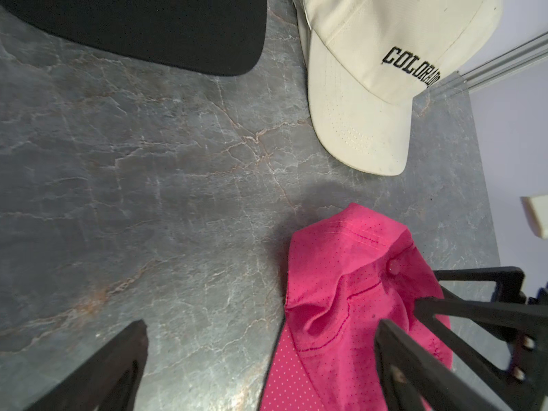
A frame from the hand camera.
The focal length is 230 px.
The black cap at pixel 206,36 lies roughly 17.0 cm from the fingertips.
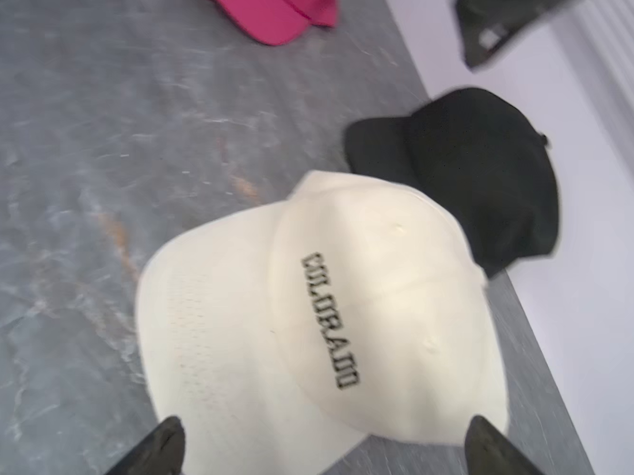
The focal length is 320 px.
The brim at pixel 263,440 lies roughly 13.0 cm from the fingertips.
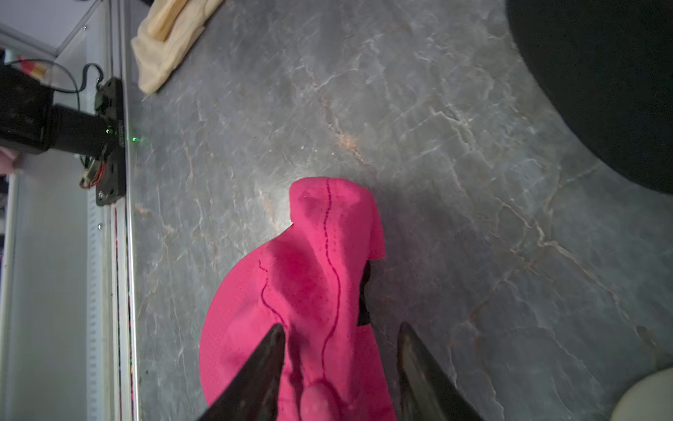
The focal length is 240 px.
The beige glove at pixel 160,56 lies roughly 43.6 cm from the fingertips.
